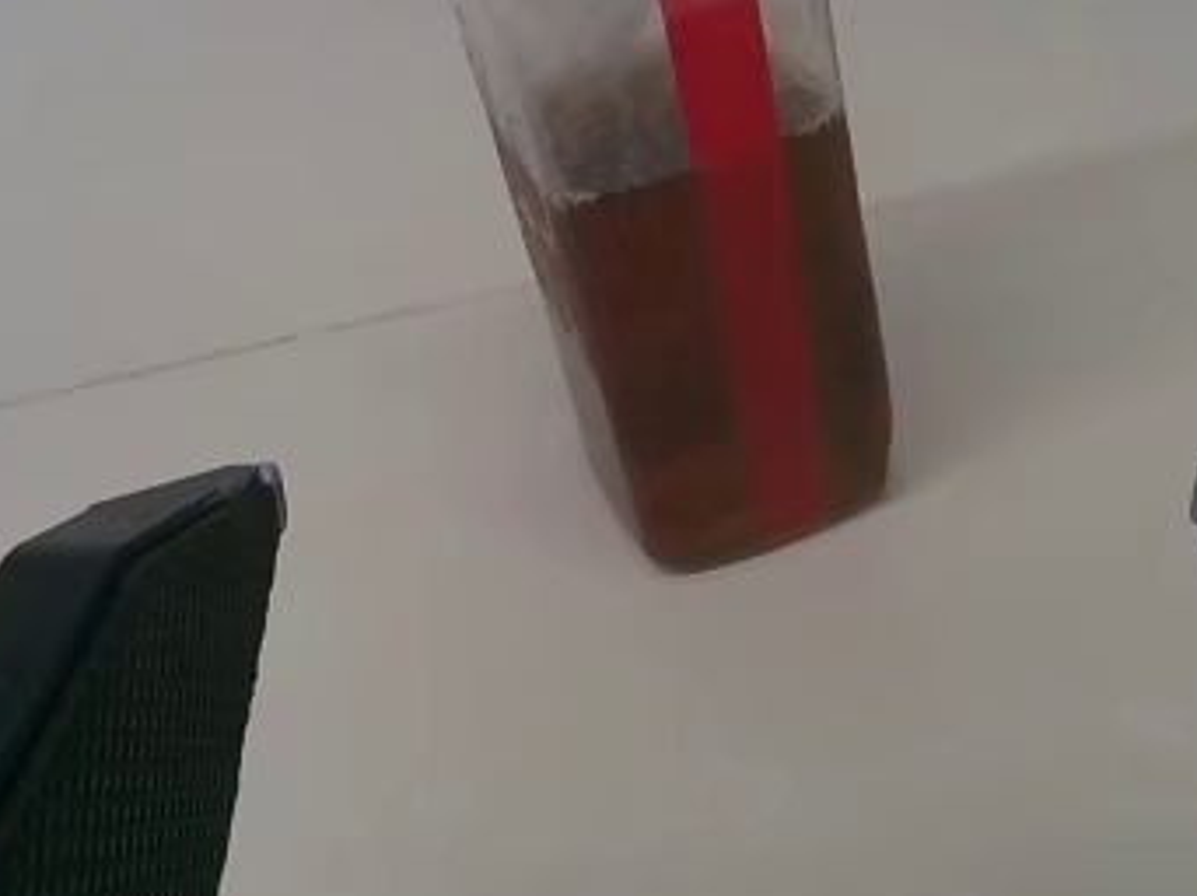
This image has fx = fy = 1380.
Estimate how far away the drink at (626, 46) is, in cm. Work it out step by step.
Physical size ≈ 4.8 cm
Endpoints: (469, 69), (829, 17)
Apparent size = √((829 − 469)² + (69 − 17)²) = 364 px
Distance from the camera = focal length × physical size ÷ apparent size = 1380 × 4.8 ÷ 364 = 18.2 cm
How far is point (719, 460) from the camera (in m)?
0.208
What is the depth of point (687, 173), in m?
0.186
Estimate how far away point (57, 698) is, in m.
0.065
